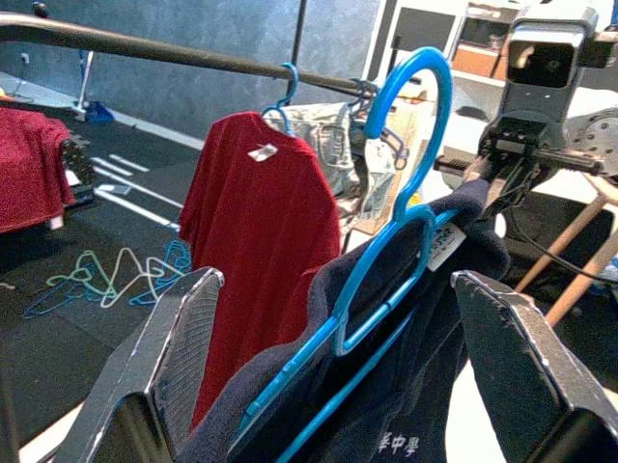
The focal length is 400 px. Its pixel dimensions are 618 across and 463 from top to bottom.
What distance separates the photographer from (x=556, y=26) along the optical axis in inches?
9.82

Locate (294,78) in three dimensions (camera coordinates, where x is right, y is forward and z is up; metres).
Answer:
(-0.027, 0.681, 0.265)

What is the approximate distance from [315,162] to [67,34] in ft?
1.194

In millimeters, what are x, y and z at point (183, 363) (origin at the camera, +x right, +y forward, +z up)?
(-26, 79, -27)

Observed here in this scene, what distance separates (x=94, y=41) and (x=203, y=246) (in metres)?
0.455

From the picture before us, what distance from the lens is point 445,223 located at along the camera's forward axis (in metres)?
0.239

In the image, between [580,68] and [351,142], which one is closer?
[580,68]

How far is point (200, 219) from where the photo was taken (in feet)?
2.605

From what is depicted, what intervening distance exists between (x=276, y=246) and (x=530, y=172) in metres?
0.442

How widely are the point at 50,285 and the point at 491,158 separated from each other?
1.285 metres

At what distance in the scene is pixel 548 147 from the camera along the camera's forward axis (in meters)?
0.294

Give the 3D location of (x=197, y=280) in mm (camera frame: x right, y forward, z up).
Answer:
(-27, 95, -12)

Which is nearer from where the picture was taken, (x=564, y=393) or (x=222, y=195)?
(x=564, y=393)

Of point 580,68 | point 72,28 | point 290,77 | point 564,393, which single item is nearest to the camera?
point 564,393

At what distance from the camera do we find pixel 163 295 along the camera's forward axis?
0.089 m

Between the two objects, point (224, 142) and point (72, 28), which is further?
point (224, 142)

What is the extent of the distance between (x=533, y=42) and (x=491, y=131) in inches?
2.61

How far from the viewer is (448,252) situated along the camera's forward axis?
242 mm

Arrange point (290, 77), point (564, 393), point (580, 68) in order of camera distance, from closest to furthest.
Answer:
point (564, 393), point (580, 68), point (290, 77)

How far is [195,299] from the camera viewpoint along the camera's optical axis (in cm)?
8.9

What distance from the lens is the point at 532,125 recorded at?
11.41 inches

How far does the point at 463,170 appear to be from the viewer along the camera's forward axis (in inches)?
12.48
